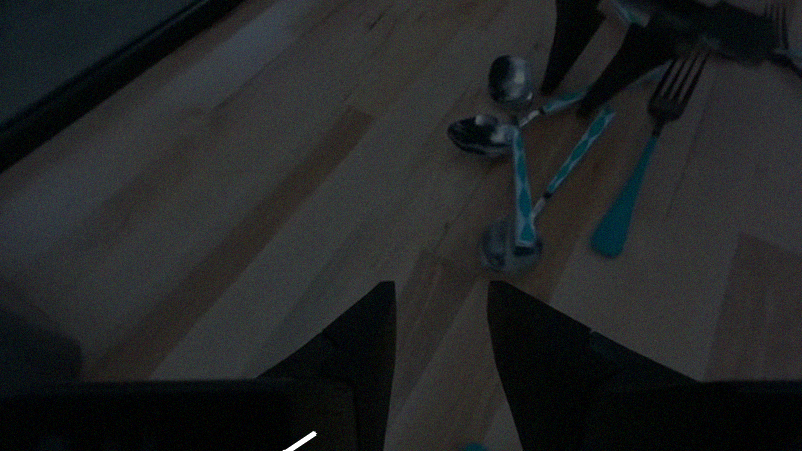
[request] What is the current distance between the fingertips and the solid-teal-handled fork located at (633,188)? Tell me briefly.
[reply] The solid-teal-handled fork located at (633,188) lies roughly 9.1 in from the fingertips.
